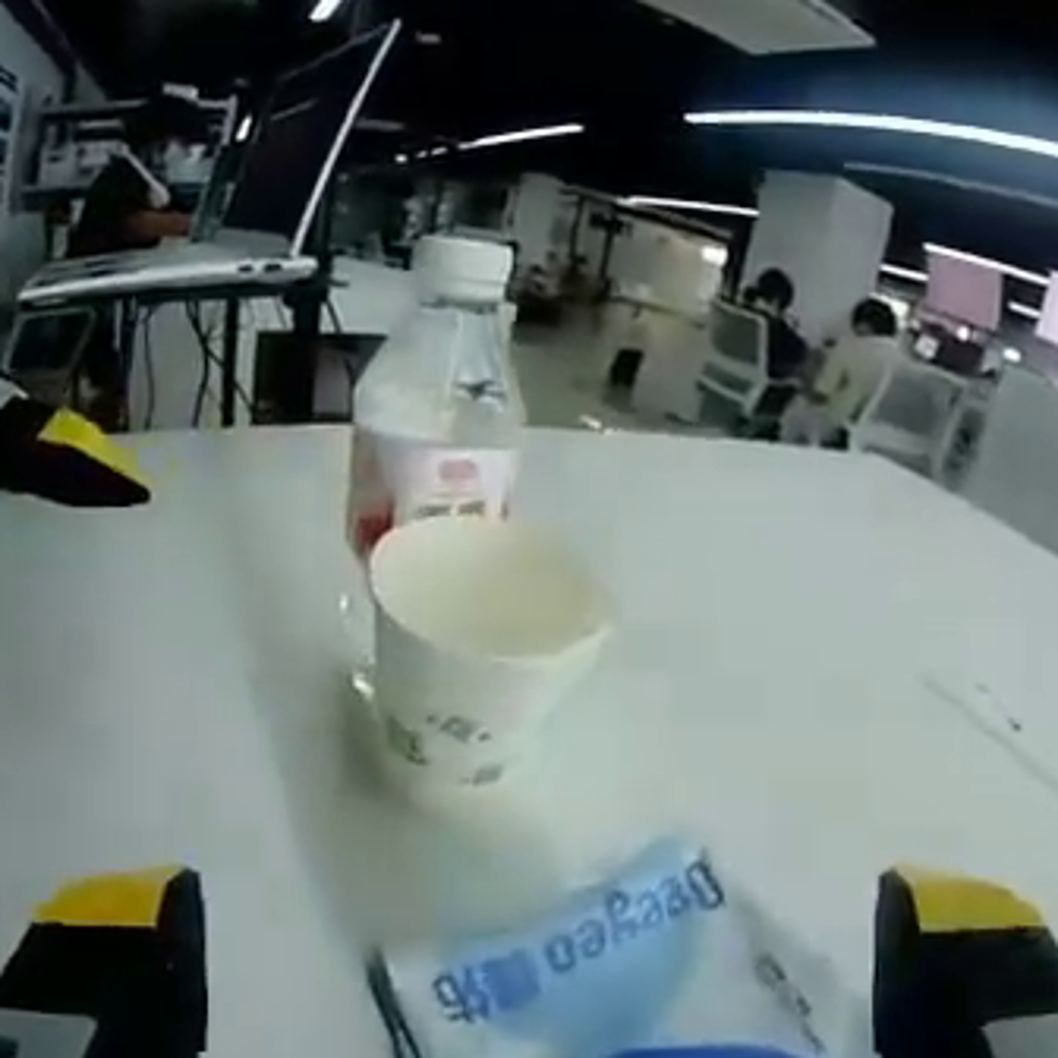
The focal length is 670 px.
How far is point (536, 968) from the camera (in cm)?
15.9
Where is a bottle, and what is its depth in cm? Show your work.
Location: (442, 417)
Edges: (354, 398), (520, 407)
Size in the image = sqrt((520 - 354)**2 + (407 - 398)**2) = 166 px
Real size ~ 5.7 cm
Depth = focal length * real size / size in the image = 670 * 5.7 / 166 = 23.0 cm
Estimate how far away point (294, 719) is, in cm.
25.3
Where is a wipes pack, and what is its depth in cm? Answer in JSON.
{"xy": [650, 958], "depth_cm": 16.5}
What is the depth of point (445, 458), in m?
0.214
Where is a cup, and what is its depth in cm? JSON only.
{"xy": [489, 618], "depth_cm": 18.7}
